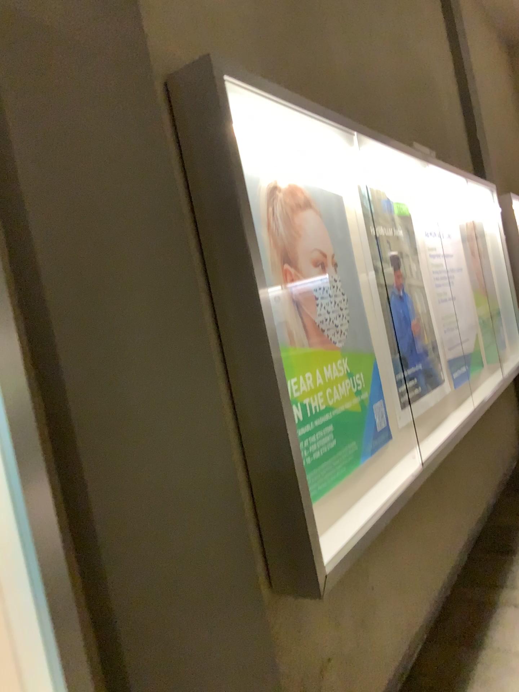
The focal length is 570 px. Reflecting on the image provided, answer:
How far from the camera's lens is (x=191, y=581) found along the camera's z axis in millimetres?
1271

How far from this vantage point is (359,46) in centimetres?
306

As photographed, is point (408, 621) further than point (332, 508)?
Yes

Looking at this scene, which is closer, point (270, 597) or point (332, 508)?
point (270, 597)

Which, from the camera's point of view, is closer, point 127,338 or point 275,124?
point 127,338

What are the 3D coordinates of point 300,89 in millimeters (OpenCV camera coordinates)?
(170, -1011, 2330)

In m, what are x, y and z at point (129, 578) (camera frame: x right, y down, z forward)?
(-0.25, 0.47, 1.13)

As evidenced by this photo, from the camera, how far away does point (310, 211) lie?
215 cm

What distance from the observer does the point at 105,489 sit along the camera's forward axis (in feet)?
3.67

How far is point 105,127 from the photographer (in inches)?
49.9

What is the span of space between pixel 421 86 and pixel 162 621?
13.1ft

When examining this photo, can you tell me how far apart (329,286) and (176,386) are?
3.33 ft

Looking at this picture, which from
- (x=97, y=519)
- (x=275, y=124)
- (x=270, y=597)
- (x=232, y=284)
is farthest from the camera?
(x=275, y=124)

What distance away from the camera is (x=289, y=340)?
6.15 feet

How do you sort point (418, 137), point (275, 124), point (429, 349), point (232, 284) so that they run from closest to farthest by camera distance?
point (232, 284), point (275, 124), point (429, 349), point (418, 137)

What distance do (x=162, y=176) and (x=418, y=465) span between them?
5.69 ft

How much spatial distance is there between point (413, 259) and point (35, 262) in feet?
7.72

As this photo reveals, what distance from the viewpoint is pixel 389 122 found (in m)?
3.35

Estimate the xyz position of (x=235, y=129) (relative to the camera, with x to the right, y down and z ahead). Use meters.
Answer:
(-0.07, -0.64, 1.77)

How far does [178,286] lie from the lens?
1.39 m

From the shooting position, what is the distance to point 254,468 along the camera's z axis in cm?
160

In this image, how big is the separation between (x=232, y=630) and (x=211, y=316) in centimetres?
79

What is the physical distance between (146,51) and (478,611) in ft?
8.64
